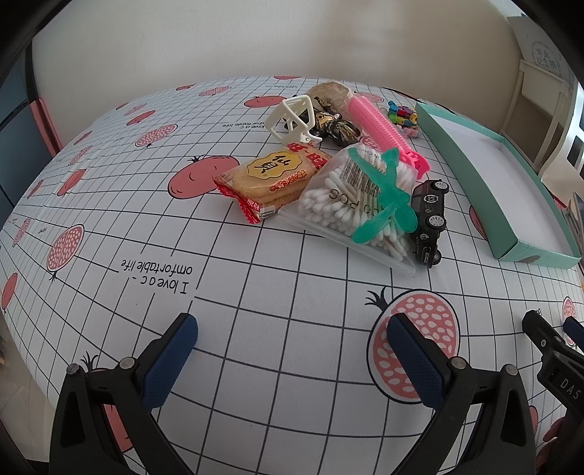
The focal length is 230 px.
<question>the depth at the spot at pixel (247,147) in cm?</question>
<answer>approximately 21.6 cm</answer>
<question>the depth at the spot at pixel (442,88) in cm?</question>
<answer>approximately 38.2 cm</answer>
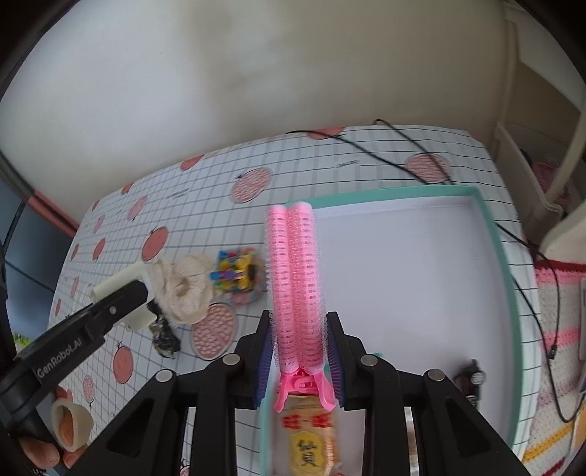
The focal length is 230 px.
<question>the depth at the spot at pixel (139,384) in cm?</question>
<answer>approximately 22.7 cm</answer>
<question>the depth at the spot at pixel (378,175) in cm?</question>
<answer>approximately 26.4 cm</answer>
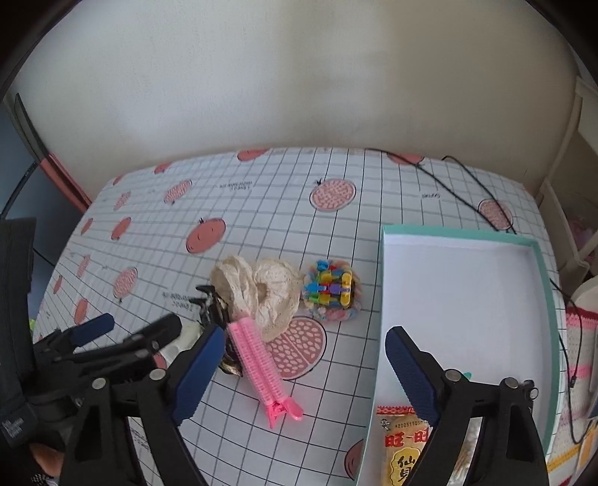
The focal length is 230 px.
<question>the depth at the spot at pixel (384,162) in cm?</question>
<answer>approximately 33.7 cm</answer>
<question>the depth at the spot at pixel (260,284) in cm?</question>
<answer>approximately 24.0 cm</answer>
